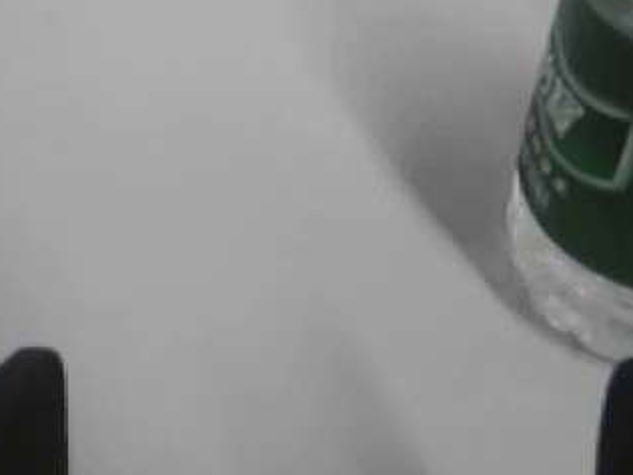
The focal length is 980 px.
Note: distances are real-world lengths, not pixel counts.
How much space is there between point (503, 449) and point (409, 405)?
1.9 cm

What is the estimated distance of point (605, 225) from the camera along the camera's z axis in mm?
177

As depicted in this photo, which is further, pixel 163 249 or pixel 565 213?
pixel 163 249

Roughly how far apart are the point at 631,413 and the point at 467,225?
0.392 feet

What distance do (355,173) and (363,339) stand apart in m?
0.05

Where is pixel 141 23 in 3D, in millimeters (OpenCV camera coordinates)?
(-51, -62, 280)

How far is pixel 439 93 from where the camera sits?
260 millimetres

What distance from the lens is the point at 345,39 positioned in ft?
0.91

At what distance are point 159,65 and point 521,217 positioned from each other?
11.6 centimetres

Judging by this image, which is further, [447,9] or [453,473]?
[447,9]

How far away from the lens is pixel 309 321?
0.683ft

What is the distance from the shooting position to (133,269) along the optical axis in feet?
0.71

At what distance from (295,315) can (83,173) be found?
6.7 cm

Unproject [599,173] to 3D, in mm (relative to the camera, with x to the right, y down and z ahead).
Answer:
(49, -11, 172)

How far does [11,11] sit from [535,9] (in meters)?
0.15

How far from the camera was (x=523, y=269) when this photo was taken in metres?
0.21

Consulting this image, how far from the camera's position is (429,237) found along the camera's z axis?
0.22m

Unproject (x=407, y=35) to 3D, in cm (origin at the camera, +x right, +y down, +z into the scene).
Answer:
(2.6, -5.8, 27.8)

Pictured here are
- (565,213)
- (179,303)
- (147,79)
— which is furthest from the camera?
(147,79)

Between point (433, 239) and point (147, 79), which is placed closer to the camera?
point (433, 239)

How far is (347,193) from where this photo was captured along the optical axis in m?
0.23

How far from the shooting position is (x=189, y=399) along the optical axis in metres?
0.20

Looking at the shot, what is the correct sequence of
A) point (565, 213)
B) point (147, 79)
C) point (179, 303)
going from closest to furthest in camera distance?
point (565, 213), point (179, 303), point (147, 79)
